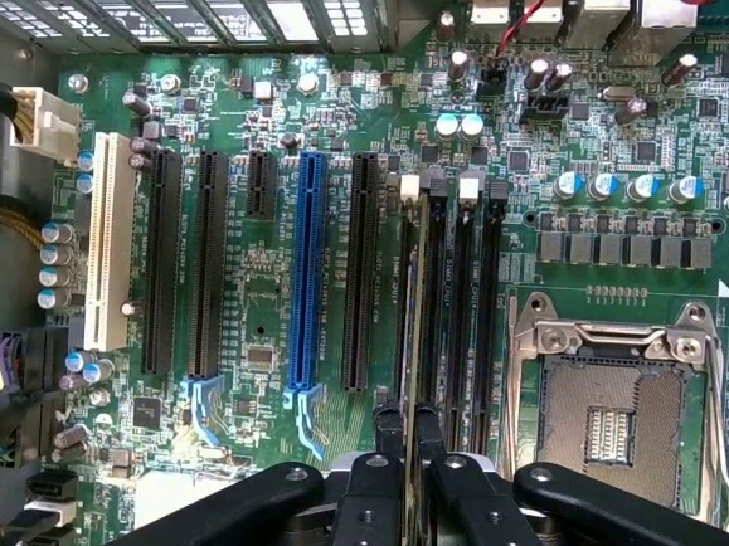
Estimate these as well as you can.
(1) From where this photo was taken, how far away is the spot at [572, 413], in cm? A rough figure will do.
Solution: 18
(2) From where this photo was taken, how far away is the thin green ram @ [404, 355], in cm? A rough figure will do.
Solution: 19
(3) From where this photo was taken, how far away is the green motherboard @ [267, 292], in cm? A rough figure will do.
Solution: 20
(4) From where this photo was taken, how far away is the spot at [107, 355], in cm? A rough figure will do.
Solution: 21
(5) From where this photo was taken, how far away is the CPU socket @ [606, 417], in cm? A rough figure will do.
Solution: 18
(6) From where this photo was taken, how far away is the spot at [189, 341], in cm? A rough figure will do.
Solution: 20
